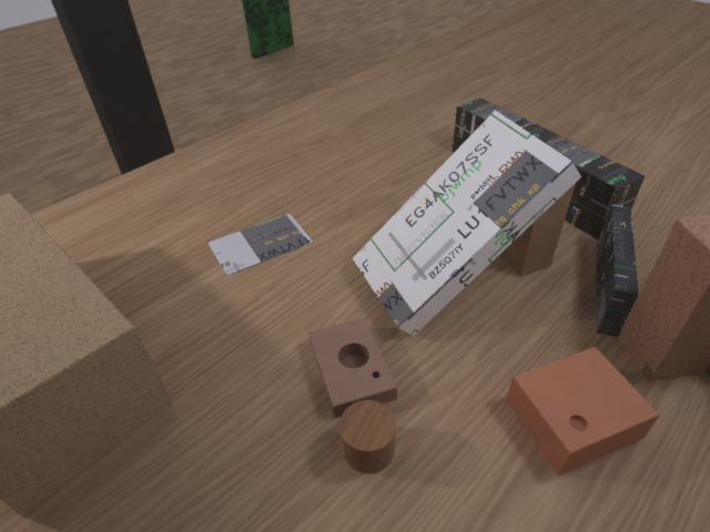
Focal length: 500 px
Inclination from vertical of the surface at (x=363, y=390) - 88 degrees
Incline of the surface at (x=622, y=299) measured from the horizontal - 90 degrees
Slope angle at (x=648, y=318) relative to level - 90 degrees
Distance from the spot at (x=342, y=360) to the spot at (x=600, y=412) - 0.172m
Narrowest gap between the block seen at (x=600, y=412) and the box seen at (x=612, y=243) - 0.039m
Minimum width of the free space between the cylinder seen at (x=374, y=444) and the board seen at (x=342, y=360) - 0.010m
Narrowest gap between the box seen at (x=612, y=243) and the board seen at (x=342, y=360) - 0.163m
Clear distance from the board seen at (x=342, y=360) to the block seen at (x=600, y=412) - 0.074m
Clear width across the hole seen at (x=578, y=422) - 0.010m
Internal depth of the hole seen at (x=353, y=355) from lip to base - 0.013m
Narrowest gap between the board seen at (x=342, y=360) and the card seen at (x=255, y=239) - 0.108m
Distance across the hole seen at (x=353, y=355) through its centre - 0.022m
